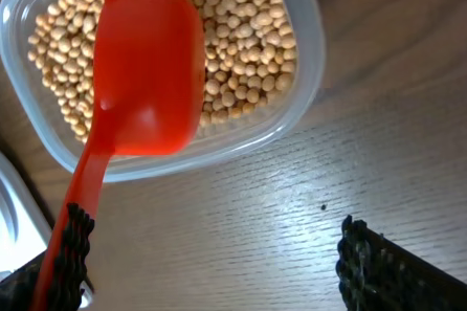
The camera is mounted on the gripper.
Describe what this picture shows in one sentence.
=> A red scoop rests over a clear plastic container of small round tan beans or pellets on a wooden surface, with the dark, textured fingers of a gripper at the bottom edge.
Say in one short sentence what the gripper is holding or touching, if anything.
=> The gripper's left finger appears to be touching the handle of the red scoop.
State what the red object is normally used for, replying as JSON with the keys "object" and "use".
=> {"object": "red scoop", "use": "scooping up and transferring loose food or other material"}
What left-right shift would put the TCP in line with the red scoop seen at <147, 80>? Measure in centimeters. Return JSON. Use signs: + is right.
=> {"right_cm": -1.9}
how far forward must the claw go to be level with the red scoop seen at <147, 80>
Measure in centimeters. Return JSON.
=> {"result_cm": 5.4}
